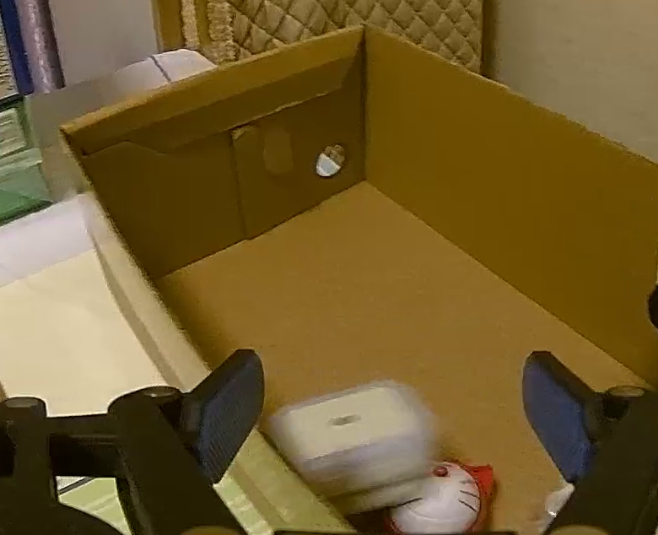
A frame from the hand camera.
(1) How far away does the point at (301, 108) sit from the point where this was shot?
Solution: 399 millimeters
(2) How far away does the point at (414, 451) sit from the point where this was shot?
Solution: 248 millimeters
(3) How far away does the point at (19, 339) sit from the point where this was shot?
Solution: 375 millimeters
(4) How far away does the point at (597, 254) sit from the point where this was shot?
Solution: 319 millimeters
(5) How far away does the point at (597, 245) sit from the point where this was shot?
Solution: 316 millimeters
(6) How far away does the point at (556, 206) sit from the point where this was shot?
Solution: 329 millimeters
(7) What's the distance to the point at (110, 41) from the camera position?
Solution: 872 millimeters
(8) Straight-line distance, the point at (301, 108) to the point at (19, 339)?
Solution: 240 millimeters
